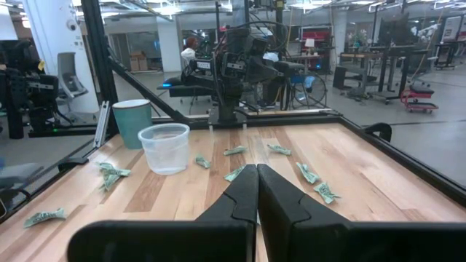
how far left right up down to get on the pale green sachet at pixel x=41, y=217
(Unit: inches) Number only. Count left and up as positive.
+12.3, -7.7

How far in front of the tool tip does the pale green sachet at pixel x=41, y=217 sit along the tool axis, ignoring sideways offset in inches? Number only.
7.9

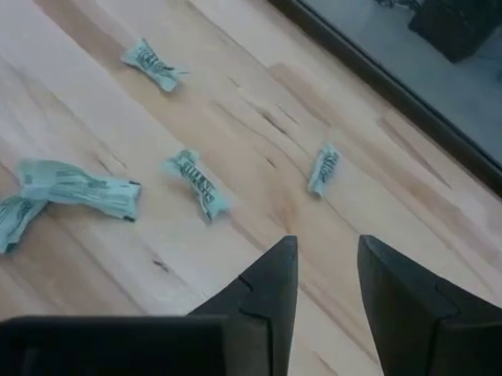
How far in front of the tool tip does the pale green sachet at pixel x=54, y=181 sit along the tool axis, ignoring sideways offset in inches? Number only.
3.5

